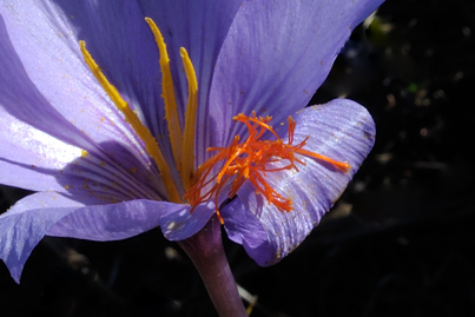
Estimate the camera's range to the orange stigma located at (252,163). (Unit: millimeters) Around 159 mm.
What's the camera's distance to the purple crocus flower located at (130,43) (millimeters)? Around 182 mm.
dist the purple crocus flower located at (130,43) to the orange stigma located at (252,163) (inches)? Around 1.2 in.
